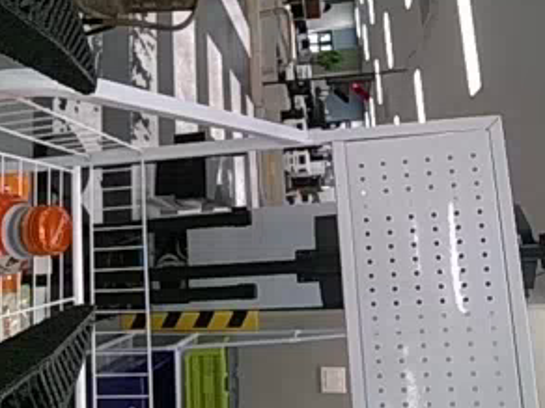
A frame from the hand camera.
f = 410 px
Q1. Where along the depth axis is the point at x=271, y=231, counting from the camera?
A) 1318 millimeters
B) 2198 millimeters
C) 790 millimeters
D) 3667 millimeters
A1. B)

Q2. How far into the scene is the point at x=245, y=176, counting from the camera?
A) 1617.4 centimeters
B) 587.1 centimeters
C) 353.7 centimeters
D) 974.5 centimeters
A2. B)

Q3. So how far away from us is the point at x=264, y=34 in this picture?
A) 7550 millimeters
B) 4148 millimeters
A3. A)

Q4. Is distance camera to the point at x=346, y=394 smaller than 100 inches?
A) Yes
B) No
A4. A)

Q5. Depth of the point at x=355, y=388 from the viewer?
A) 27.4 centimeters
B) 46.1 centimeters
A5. B)

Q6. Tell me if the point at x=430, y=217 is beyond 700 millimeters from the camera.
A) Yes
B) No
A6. B)

